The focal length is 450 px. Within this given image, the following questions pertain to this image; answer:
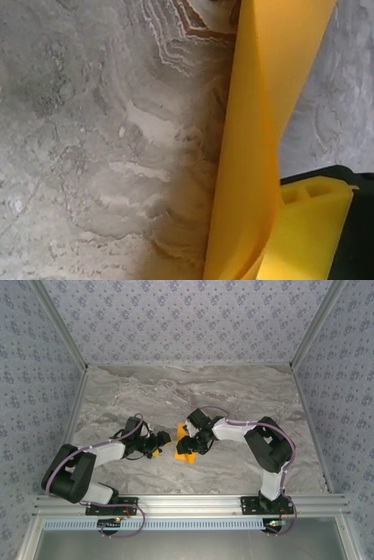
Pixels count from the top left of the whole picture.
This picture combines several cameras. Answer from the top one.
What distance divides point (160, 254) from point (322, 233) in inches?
2.81

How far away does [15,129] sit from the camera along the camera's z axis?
0.091m

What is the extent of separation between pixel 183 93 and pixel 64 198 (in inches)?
2.01

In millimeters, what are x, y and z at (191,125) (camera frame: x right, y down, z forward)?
(1, -5, 149)

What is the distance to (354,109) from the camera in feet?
1.021

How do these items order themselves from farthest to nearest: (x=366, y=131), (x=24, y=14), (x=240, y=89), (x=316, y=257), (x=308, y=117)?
1. (x=366, y=131)
2. (x=308, y=117)
3. (x=316, y=257)
4. (x=240, y=89)
5. (x=24, y=14)

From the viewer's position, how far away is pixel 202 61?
0.466 ft

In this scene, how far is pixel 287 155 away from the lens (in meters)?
0.233

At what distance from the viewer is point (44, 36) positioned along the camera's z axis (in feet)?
0.295

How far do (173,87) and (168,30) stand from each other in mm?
17

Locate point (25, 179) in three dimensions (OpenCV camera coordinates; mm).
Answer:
(-36, 9, 97)

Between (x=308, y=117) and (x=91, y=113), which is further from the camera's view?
(x=308, y=117)

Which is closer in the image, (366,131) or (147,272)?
(147,272)

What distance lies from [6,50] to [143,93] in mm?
46

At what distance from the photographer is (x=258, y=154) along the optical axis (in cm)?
14.5

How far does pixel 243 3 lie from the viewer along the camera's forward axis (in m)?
0.144

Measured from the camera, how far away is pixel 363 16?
0.863ft
